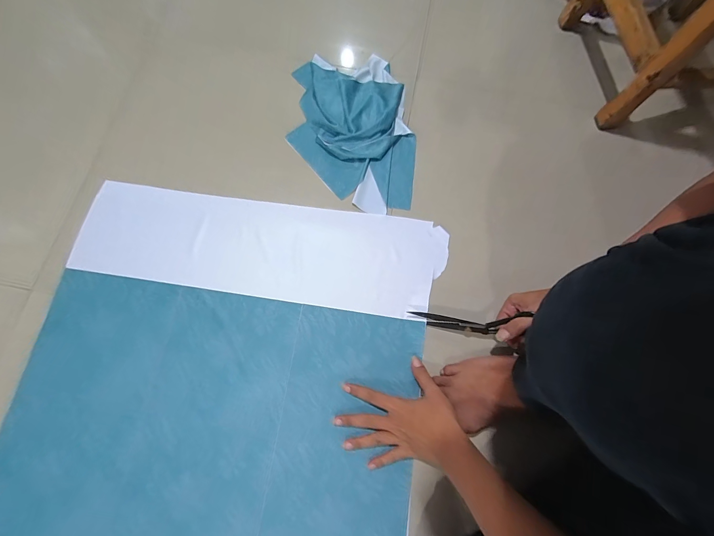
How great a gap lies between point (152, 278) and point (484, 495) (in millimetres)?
595

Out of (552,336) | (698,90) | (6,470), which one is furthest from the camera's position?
(698,90)

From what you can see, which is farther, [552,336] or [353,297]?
[353,297]

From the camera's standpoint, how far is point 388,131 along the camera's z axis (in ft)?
2.111

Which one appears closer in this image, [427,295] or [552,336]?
[552,336]

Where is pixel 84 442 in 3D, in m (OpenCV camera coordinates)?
(-0.424, 0.272, 0.496)

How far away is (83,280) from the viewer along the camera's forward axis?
563 mm

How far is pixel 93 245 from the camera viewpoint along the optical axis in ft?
1.898

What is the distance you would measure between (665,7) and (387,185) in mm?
778

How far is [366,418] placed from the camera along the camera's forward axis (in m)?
0.495

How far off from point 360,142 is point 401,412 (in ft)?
1.628

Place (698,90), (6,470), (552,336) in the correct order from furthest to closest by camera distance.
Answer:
(698,90) > (6,470) > (552,336)

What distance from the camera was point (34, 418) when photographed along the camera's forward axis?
0.507m

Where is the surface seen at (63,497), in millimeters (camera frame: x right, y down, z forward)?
(-436, 341, 474)

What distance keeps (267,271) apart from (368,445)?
0.336 m

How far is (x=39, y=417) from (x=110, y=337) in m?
0.149

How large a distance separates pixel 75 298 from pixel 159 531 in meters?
0.404

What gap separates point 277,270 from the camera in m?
0.587

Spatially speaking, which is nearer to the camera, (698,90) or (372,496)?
(372,496)

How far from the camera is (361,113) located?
2.133 feet

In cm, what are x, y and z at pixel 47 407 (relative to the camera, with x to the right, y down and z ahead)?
(-50.0, 22.5, 51.5)

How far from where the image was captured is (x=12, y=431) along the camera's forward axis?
0.499 m

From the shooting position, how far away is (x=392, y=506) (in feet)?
1.546
